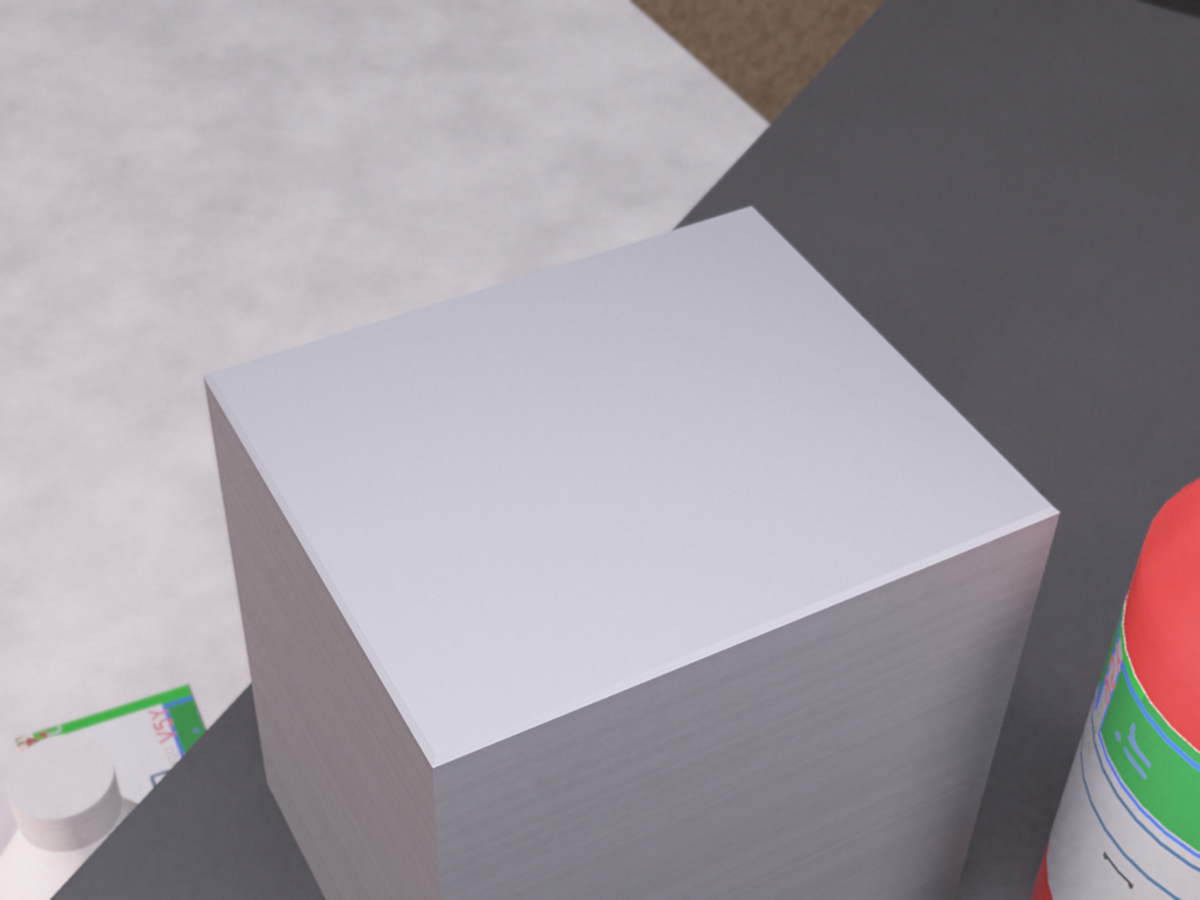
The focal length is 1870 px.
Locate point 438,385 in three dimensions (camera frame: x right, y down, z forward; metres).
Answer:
(-0.022, -0.009, 0.254)

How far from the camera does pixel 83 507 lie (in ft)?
3.450

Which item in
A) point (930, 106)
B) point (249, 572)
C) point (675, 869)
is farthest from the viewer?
point (930, 106)

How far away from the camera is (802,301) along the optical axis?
269 mm

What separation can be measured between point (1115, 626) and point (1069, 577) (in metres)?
0.014

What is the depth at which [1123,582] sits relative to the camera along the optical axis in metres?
0.357

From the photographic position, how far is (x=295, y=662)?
26.0 cm

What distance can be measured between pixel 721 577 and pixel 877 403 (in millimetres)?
40

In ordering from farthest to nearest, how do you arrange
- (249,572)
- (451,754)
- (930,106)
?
(930,106)
(249,572)
(451,754)

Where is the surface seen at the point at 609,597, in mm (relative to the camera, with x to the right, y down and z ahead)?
(1, 18, 226)

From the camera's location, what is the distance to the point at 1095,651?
13.57 inches

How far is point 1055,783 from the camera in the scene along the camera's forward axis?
0.322 m

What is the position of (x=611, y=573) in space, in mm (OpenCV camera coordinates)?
(1, 15, 229)

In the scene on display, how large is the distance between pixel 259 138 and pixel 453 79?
0.156 meters

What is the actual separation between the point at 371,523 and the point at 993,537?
0.256 ft

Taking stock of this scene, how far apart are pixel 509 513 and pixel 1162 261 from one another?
0.811 ft

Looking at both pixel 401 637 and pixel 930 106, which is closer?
pixel 401 637

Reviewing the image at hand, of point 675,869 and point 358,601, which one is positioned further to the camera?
point 675,869

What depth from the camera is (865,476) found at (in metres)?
0.243

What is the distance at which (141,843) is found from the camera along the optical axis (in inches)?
12.15

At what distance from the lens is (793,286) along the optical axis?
271 millimetres

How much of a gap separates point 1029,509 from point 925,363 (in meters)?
0.167

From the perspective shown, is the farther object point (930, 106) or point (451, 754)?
point (930, 106)
